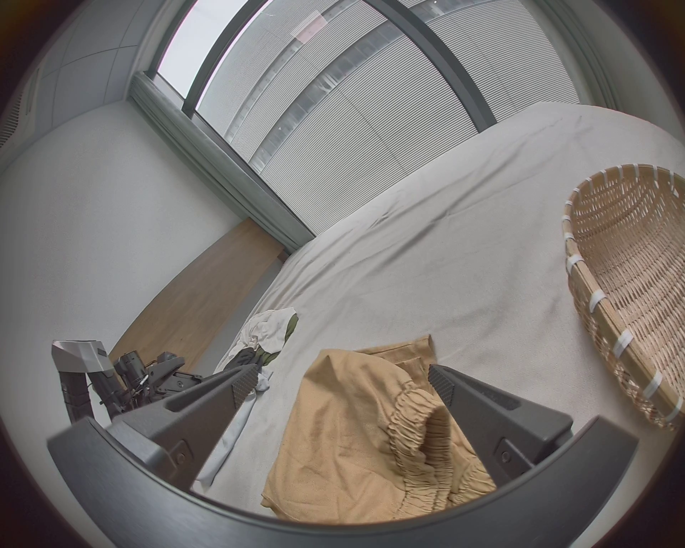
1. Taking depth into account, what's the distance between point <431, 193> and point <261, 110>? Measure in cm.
126.3 centimetres.
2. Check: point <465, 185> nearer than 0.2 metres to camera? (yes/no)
No.
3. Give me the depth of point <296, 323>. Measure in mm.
534 millimetres.
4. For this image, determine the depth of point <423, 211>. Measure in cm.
46.5 centimetres.
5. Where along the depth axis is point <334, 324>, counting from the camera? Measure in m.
0.395 metres.
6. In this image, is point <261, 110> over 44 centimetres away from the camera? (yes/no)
Yes.
